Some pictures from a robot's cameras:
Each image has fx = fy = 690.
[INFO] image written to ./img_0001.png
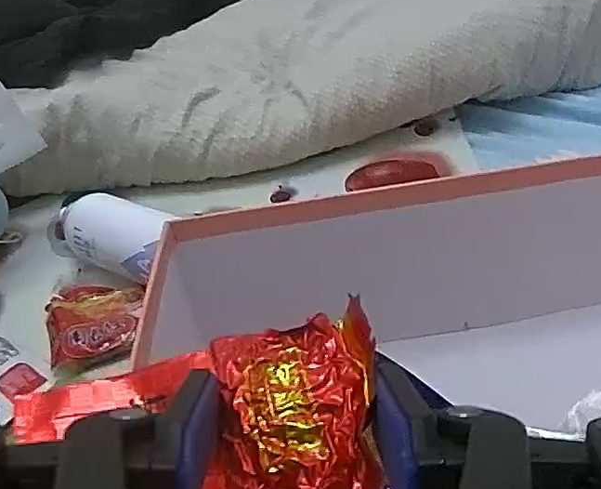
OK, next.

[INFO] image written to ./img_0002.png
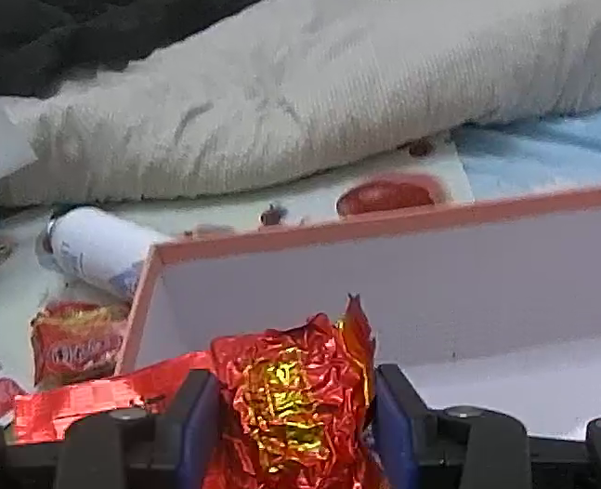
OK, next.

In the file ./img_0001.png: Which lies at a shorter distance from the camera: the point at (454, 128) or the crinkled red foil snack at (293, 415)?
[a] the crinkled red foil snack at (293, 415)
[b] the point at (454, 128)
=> a
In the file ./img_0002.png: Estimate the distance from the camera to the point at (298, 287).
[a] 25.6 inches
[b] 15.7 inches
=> b
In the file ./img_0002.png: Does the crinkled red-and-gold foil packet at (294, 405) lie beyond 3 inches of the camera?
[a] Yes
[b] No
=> a
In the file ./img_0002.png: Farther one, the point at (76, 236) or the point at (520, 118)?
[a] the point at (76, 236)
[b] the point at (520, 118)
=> b
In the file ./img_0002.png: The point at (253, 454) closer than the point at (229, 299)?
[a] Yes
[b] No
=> a
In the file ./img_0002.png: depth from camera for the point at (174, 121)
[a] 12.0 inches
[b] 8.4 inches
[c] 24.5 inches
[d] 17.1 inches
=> c
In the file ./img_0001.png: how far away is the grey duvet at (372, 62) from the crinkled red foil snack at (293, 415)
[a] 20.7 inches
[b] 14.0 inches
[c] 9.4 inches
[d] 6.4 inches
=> a
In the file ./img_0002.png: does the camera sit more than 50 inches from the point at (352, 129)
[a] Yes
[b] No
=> b
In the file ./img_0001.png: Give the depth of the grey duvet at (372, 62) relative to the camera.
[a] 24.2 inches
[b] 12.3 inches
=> a
